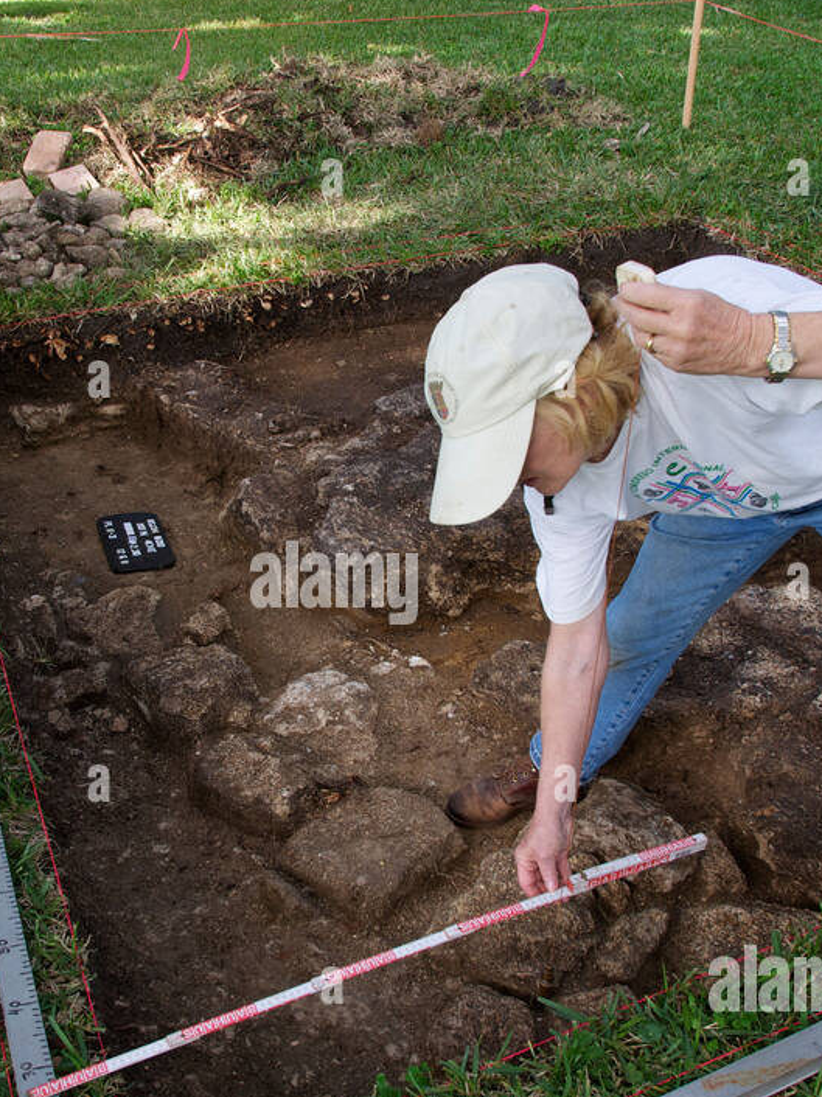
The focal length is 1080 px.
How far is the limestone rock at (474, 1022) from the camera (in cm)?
229.5
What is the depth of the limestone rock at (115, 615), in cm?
351.8
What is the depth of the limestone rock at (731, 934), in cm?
240.8
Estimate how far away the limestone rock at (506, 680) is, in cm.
321.5
